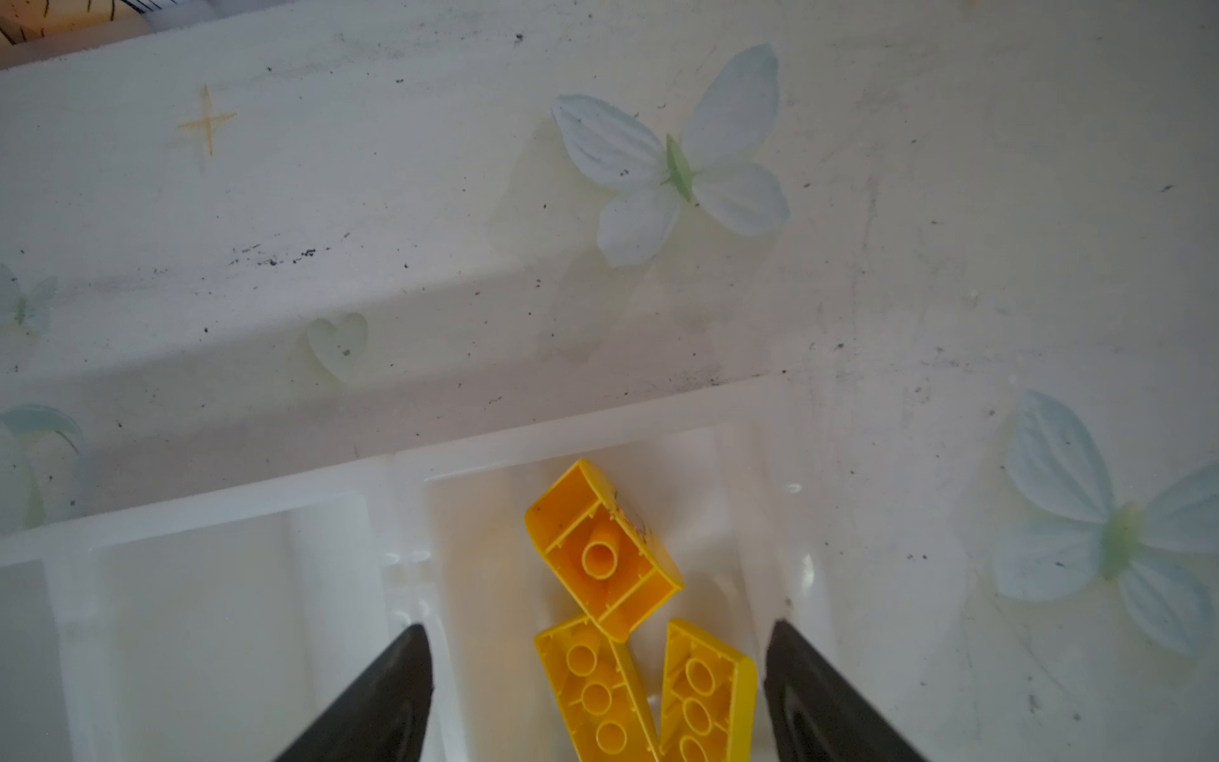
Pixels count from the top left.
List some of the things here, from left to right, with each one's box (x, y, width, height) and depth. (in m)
- white plastic tray: [0, 378, 834, 384]; 0.174 m
- yellow toy brick: [526, 459, 158, 184]; 0.163 m
- yellow toy brick: [535, 615, 123, 147]; 0.177 m
- yellow toy brick: [660, 618, 97, 144]; 0.166 m

